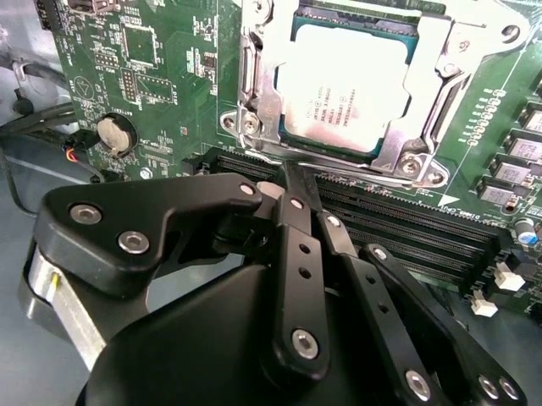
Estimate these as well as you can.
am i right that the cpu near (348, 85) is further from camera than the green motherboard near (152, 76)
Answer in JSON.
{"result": false}
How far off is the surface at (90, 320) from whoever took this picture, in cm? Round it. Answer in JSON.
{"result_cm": 6}
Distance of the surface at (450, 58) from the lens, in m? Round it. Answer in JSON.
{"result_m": 0.11}
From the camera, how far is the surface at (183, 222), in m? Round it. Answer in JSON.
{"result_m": 0.09}
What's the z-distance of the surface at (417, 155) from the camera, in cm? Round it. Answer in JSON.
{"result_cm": 13}
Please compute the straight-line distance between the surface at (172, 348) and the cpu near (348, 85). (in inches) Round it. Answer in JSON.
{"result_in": 4}
